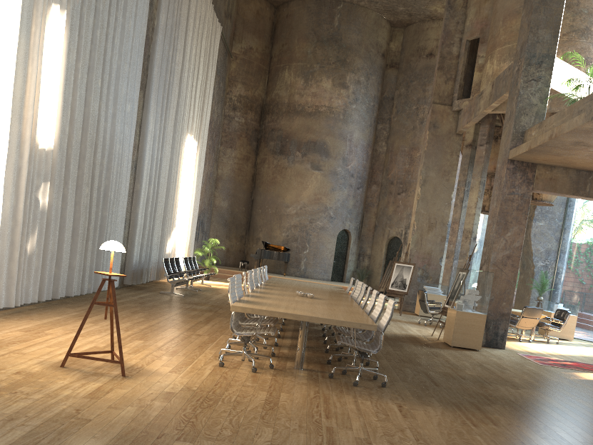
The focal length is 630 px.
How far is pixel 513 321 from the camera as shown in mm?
15112

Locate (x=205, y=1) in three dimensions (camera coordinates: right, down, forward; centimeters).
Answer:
(-269, -645, 1987)

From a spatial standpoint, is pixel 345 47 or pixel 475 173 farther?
pixel 345 47

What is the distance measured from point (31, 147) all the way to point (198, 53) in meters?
11.3

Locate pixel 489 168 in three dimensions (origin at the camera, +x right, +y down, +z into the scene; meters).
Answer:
(6.51, -1.81, 21.54)

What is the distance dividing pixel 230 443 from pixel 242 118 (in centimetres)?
2381

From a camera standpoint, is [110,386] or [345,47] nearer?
[110,386]

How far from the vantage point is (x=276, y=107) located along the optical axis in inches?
1080

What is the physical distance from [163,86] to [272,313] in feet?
34.4

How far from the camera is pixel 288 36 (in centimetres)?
2742

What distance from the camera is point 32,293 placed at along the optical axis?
9.63 meters

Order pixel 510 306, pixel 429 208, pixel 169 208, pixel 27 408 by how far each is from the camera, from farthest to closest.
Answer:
pixel 429 208
pixel 169 208
pixel 510 306
pixel 27 408

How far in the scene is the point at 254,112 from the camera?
27.9 meters

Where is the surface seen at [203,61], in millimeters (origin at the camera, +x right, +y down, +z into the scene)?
(-2879, -4914, 20440)

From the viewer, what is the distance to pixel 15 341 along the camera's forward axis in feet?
23.0

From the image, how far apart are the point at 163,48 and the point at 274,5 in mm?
13739

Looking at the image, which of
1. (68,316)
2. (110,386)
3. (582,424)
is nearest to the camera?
(110,386)

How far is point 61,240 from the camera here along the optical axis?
10499 mm

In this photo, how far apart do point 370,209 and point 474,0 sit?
10610mm

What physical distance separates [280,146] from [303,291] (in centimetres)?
1692

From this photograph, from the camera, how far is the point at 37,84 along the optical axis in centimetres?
921

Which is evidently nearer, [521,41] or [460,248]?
[521,41]

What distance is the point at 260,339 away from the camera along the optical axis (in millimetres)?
9582
